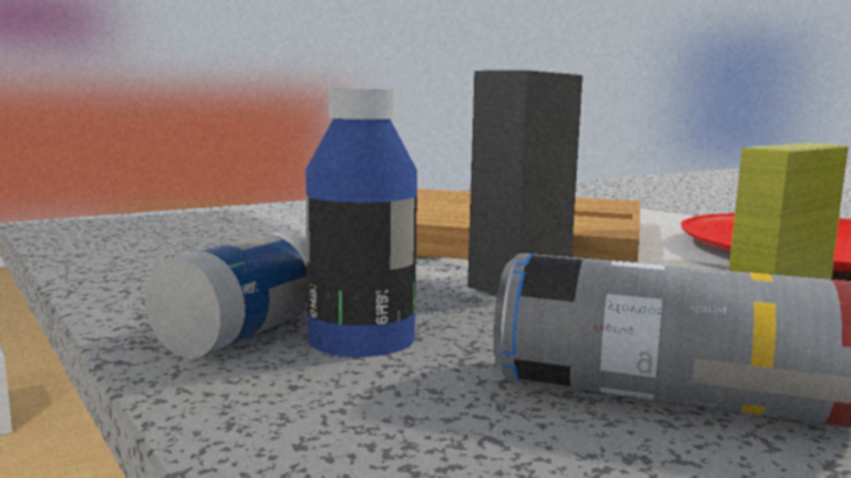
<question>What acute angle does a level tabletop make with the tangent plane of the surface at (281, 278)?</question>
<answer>Approx. 71 deg.</answer>
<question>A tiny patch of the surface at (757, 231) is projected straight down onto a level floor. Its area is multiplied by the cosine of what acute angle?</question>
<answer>Approx. 90 deg.</answer>
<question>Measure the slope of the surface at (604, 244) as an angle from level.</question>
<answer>Approx. 89 deg.</answer>
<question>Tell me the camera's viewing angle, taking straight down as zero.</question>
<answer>Approx. 79 deg.</answer>
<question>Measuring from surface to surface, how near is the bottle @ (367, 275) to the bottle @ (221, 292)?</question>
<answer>Approx. 0.2 inches.</answer>
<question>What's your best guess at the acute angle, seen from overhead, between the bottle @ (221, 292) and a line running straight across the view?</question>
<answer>Approx. 62 deg.</answer>
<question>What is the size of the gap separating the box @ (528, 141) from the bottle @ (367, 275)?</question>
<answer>Approx. 3.1 inches.</answer>
